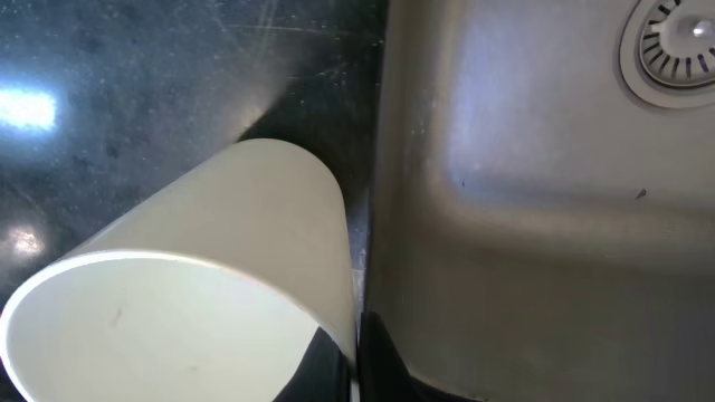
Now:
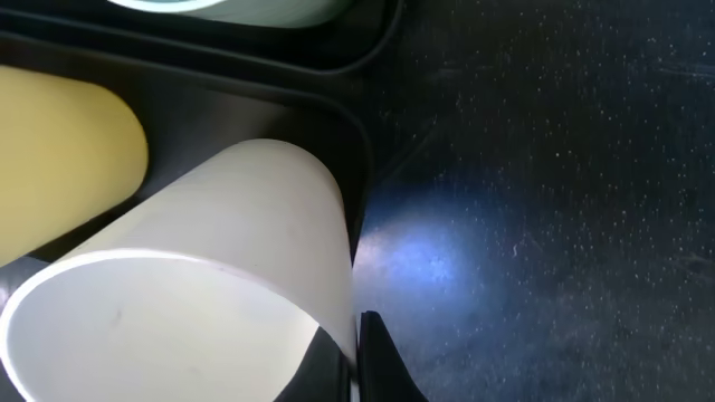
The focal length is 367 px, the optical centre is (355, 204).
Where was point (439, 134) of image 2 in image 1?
out of view
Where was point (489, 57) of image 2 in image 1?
out of view
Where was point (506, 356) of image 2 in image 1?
out of view
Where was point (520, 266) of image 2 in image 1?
out of view
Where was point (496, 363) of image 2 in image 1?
out of view
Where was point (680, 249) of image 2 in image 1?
out of view
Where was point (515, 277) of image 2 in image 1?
out of view
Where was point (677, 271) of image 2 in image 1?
out of view
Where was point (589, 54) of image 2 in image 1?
out of view
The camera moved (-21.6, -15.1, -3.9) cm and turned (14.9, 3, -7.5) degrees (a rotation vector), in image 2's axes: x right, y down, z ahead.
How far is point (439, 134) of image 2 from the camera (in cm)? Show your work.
Same point in image 1: out of view, so can't triangulate
Depth by eye ≈ 14.2 cm
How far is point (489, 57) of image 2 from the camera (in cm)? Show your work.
Same point in image 1: out of view, so can't triangulate
Depth by eye ≈ 13.2 cm
